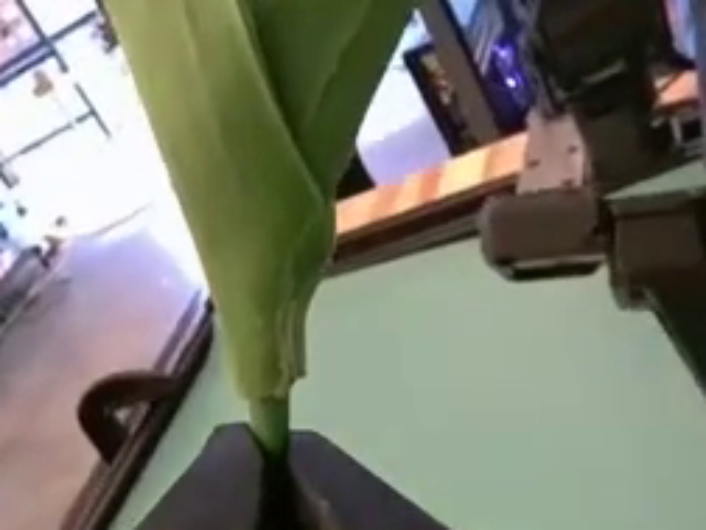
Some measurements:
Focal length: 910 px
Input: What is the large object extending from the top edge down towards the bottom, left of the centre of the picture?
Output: It is a green, leaf-like part of a plant or artificial plant.
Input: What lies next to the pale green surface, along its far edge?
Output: A light orange-brown strip with a dark border lies next to the far edge of the surface.
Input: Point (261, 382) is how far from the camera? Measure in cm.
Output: 9.9 cm
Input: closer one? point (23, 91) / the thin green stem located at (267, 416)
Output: the thin green stem located at (267, 416)
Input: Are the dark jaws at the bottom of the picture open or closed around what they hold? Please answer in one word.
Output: Closed
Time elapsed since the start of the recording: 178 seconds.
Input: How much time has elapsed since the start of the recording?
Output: 178 seconds
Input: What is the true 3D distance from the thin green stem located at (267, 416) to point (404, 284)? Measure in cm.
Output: 61.6 cm
